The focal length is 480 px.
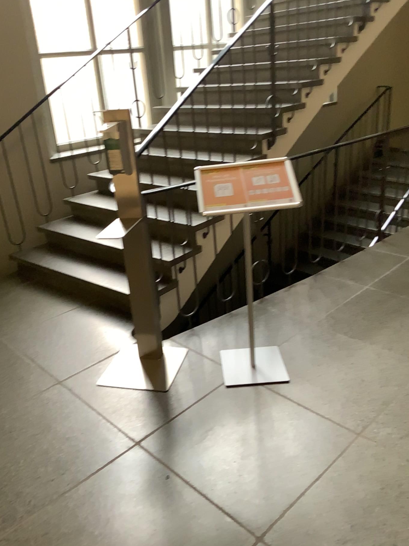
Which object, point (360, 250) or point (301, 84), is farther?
point (301, 84)

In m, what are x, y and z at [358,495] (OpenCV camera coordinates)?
(0.57, 0.82, 1.79)

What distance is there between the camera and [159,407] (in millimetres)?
2333

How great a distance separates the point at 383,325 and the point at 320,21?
2.69 m

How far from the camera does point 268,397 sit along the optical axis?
7.72 ft

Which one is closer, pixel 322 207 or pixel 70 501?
pixel 70 501

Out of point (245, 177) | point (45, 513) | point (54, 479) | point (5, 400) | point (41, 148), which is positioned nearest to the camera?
point (45, 513)

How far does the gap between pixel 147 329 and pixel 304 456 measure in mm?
1053

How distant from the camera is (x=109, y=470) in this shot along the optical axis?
77.7 inches

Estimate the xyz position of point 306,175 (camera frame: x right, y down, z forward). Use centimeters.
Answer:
(72, -69, 340)

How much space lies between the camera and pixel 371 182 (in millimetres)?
3948

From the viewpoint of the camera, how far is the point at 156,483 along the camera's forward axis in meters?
1.89

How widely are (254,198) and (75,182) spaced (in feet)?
10.2

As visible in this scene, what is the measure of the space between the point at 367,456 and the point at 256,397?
23.2 inches

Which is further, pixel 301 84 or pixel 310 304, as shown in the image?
pixel 301 84

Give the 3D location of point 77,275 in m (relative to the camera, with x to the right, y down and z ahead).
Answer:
(-0.93, 0.02, 3.53)

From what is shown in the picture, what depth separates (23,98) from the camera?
4.19 m

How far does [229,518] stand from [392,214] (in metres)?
3.12

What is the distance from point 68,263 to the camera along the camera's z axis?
3824mm

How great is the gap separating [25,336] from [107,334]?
535 mm

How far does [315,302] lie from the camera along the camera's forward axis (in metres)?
3.23

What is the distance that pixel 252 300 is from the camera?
128 inches

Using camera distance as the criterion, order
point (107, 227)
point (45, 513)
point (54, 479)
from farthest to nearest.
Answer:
point (107, 227) > point (54, 479) > point (45, 513)
